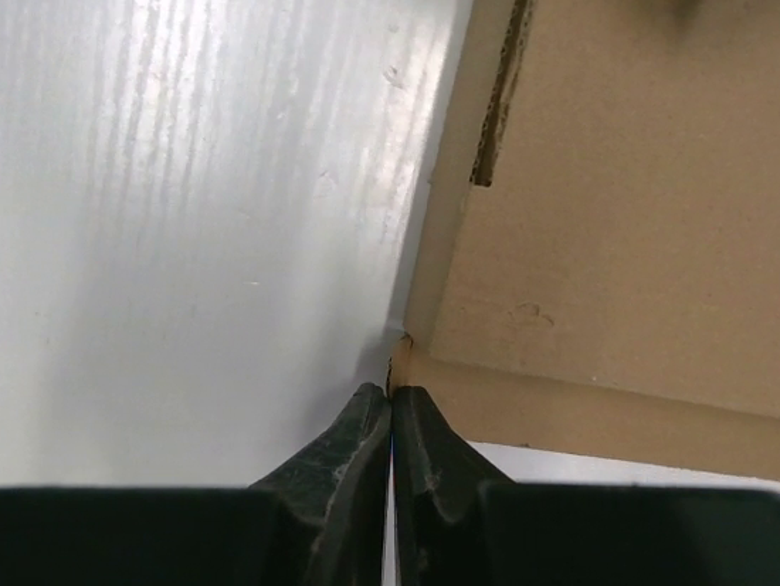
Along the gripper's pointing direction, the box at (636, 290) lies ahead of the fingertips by 9 millimetres.
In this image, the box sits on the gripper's right.
